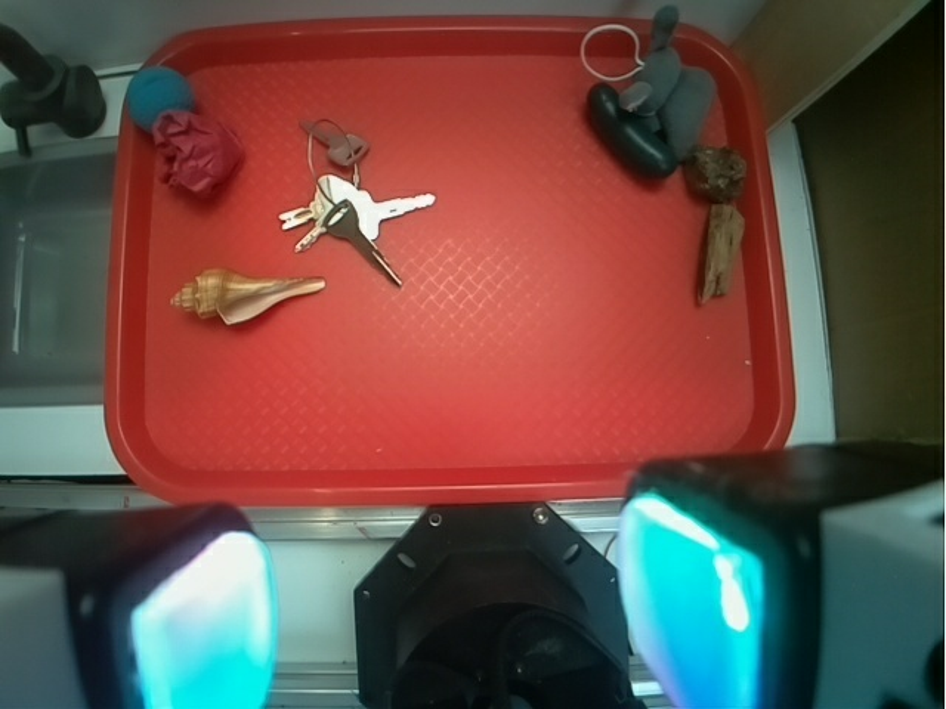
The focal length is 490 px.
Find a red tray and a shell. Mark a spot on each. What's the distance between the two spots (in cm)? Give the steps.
Red tray: pixel (445, 429), depth ≈ 28.7 cm
Shell: pixel (243, 294), depth ≈ 27.4 cm
Offset across the image ≈ 13.9 cm
Depth offset = 28.7 - 27.4 = 1.3 cm
Total distance = sqrt(offset across the image^2 + depth offset^2) = sqrt(13.9^2 + 1.3^2) = 14.0 cm
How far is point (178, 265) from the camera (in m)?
0.294
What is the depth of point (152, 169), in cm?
29.9
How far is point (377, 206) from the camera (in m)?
0.297
